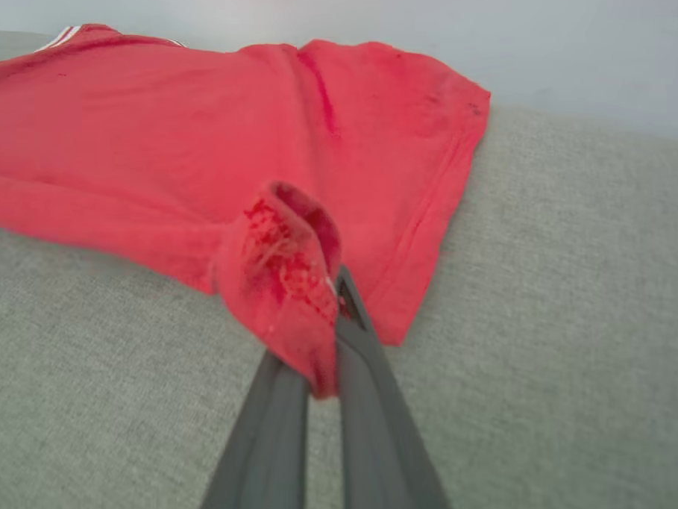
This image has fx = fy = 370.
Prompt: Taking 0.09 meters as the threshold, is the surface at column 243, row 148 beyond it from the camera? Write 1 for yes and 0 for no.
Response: 1

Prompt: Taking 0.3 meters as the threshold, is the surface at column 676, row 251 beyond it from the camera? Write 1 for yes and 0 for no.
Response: 0

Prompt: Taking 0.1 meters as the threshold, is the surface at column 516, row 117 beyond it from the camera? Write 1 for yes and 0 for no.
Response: 1

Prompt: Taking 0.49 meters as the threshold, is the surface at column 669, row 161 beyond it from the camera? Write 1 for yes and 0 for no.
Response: 0

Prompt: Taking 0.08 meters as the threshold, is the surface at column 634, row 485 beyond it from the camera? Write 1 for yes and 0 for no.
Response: 1

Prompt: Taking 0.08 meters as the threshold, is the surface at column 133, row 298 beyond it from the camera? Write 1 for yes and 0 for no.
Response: 1

